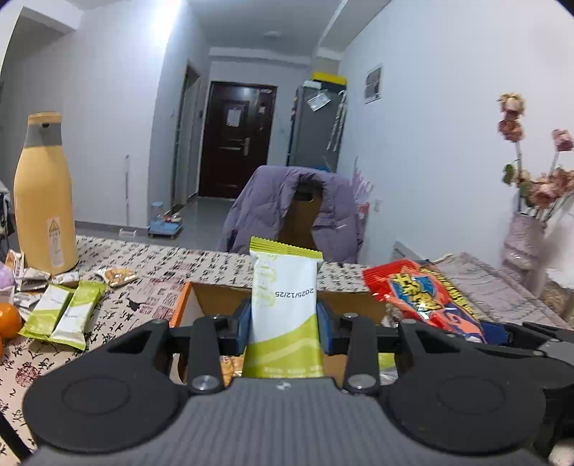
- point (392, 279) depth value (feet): 0.7
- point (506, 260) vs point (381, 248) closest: point (506, 260)
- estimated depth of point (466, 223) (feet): 3.2
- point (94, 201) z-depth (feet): 7.7
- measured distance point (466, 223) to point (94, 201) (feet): 10.4
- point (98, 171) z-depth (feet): 7.4
